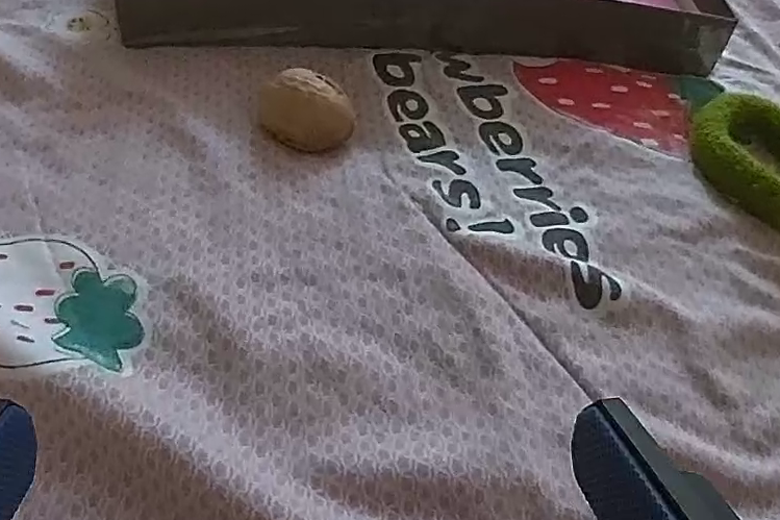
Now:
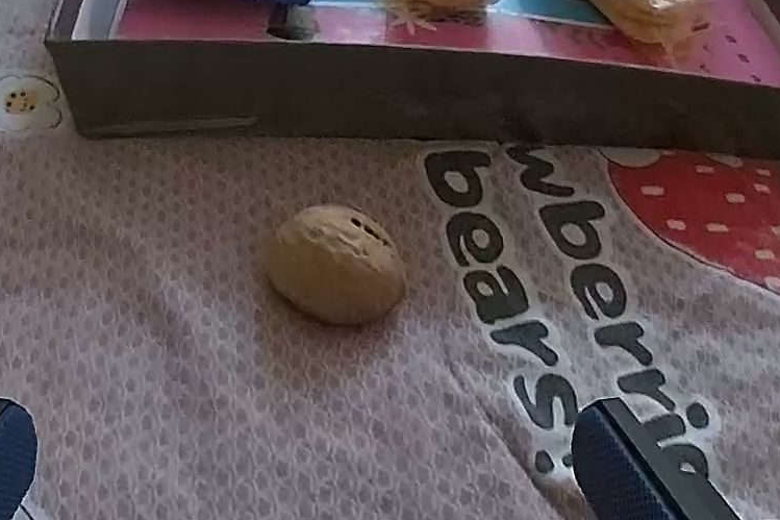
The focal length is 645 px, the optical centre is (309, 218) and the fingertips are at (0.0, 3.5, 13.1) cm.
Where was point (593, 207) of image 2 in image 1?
[498, 88]
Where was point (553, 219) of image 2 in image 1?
[467, 94]
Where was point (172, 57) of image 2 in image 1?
out of view
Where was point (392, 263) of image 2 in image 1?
[344, 102]
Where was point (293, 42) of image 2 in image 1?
out of view
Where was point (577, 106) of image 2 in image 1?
[486, 22]
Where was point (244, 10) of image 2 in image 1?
out of view
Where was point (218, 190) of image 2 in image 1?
[225, 73]
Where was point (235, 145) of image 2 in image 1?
[237, 50]
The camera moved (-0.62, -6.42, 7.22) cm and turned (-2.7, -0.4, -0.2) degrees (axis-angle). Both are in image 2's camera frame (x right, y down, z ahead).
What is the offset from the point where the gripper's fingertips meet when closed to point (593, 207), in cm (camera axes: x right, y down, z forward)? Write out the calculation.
Same point in image 1: (498, 88)
Lens distortion: significant, but it mostly cancels in the depth
Without the rotation = (498, 88) rotated by (2.7, 0.4, 0.2) degrees = (505, 56)
Shift in y = 56 - 207 = -151 px
Pixels from centre = 56 - 218 = -162 px
Depth = (focal length * move down - pixels from centre * move ahead) / shift = (645 * (-6.42) - (-162) * 7.22) / (-151) = (-4140.9 - (-1169.64)) / (-151) = -2971.26 / (-151) = 19.7 cm
Right of the camera: about 9.3 cm
Down from the camera: about -0.3 cm
From the fingertips = (right, down, depth) - fingertips = (9.3, -0.3, 19.7) - (0.0, 3.5, 13.1) = (9.3, -3.8, 6.6) cm
Between the fingers? no
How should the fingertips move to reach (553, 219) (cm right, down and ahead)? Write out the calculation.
Same point in image 1: (467, 94)
Lens distortion: small
Without the rotation = (467, 94) rotated by (2.7, 0.4, 0.2) degrees = (474, 62)
Shift in y = 62 - 219 = -157 px
Pixels from centre = 62 - 218 = -156 px
Depth = (focal length * move down - pixels from centre * move ahead) / shift = (645 * (-6.42) - (-156) * 7.22) / (-157) = (-4140.9 - (-1126.32)) / (-157) = -3014.58 / (-157) = 19.2 cm
Right of the camera: about 7.6 cm
Down from the camera: about 0.0 cm
From the fingertips = (right, down, depth) - fingertips = (7.6, 0.0, 19.2) - (0.0, 3.5, 13.1) = (7.6, -3.5, 6.1) cm
Between the fingers? no
